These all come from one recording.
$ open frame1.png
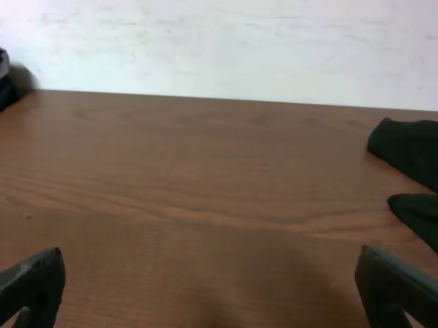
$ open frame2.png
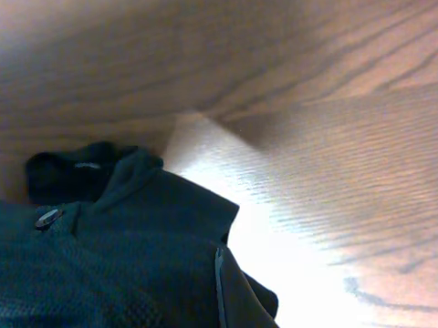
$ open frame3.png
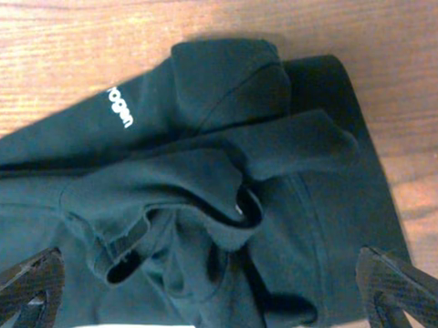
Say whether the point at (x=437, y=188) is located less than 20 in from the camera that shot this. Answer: Yes.
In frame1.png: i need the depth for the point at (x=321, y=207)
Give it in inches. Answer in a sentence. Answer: The picture puts the point at (x=321, y=207) at a depth of 13.6 in.
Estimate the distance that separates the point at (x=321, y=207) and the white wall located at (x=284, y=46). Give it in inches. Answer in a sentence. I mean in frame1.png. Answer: The white wall located at (x=284, y=46) lies at a distance from the point at (x=321, y=207) of about 12.5 in.
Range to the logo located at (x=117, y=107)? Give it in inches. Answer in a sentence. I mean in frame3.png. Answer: Looking through the camera, the logo located at (x=117, y=107) is about 9.7 in away.
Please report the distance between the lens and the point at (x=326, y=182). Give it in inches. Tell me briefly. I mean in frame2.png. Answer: The point at (x=326, y=182) is at a depth of 11.5 in.
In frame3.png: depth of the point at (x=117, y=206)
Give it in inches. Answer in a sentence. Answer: The distance from the camera to the point at (x=117, y=206) is 8.1 in.
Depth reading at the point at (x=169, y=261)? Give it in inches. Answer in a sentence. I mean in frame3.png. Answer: The range from the camera to the point at (x=169, y=261) is 8.5 in.
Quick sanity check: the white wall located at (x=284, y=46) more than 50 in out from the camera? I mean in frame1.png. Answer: No.
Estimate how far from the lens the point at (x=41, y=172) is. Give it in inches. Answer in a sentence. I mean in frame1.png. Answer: The estimated depth of the point at (x=41, y=172) from the camera is 15.3 in.
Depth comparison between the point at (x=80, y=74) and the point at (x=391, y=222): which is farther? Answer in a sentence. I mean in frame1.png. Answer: Checking the point at (x=80, y=74) against the point at (x=391, y=222), the farther from the camera turns out to be the point at (x=80, y=74).
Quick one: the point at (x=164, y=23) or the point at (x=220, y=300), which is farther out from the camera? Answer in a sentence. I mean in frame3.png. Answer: Measured from the camera, the farther of the point at (x=220, y=300) and the point at (x=164, y=23) is the point at (x=164, y=23).
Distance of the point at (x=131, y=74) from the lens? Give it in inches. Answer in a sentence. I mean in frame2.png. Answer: From the lens, the point at (x=131, y=74) is about 12.0 in away.
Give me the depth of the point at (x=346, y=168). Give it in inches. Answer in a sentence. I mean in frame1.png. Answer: The distance between the camera and the point at (x=346, y=168) comes out to 16.1 in.
